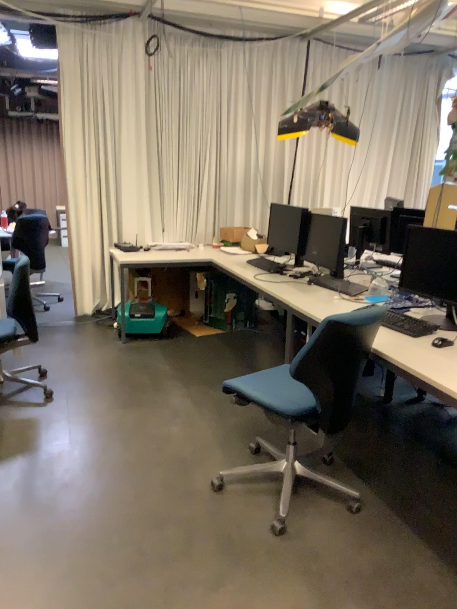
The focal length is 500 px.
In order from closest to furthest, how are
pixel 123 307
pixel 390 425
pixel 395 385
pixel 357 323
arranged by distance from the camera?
pixel 357 323 < pixel 390 425 < pixel 395 385 < pixel 123 307

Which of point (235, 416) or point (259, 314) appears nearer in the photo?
point (235, 416)

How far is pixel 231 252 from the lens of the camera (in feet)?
15.5

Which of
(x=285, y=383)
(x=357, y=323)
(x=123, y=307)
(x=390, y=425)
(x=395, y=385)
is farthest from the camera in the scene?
(x=123, y=307)

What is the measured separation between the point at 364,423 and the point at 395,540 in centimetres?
101

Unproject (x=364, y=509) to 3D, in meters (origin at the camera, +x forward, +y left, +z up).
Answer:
(2.28, -0.61, -0.93)

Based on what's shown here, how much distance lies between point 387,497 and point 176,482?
3.29 feet

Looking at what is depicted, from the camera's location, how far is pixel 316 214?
377 cm

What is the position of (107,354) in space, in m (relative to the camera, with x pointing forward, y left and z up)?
(4.07, 0.99, -0.42)

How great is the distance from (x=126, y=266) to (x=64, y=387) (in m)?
1.60

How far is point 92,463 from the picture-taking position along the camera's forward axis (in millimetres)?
2555

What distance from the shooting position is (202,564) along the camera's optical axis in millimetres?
1924

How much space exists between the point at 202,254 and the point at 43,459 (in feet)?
7.94

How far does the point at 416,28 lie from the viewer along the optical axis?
3592mm

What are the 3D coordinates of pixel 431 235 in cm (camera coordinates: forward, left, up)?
(263, -105, 35)

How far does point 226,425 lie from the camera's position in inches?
119

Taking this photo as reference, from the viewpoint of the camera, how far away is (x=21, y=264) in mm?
3143

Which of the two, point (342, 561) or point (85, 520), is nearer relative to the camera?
point (342, 561)

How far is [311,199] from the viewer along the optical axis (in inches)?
197

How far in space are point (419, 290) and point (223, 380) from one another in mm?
1186

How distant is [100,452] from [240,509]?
85 cm

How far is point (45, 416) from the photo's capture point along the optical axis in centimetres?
302
